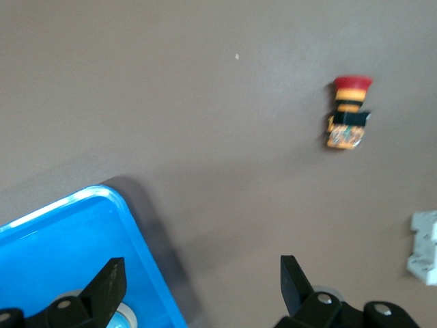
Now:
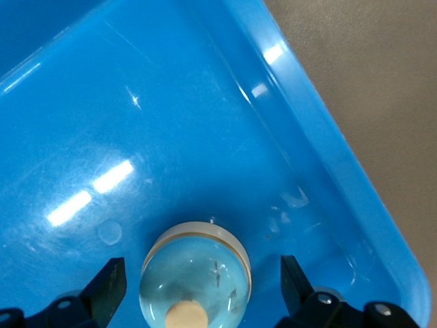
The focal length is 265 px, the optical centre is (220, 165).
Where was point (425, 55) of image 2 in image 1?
[218, 250]
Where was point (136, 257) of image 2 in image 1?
hidden
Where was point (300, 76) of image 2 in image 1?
[152, 264]
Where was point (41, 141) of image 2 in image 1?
[51, 256]
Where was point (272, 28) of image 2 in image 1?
[143, 246]
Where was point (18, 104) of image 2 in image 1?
[43, 240]
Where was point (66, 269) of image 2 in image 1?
hidden
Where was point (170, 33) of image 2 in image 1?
[112, 224]
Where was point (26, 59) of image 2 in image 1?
[50, 224]
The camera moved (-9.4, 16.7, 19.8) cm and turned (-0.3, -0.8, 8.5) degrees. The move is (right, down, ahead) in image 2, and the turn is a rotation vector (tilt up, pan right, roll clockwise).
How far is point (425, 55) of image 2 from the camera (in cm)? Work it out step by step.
Same point in image 1: (218, 250)
Lens distortion: small
Without the rotation = (218, 250) rotated by (0.3, 0.8, -8.5) degrees = (234, 248)
Disparity in y = 248 - 55 = 193 px
Pixels from centre = 248 - 165 = 83 px
Depth = (focal length * move down - pixels from centre * move ahead) / disparity = (265 * 16.7 - 83 * 19.8) / 193 = (4425.5 - 1643.4) / 193 = 2782.1 / 193 = 14.4 cm
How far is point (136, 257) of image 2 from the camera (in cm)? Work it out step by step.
Same point in image 1: hidden, so can't triangulate
Estimated depth ~ 16.5 cm
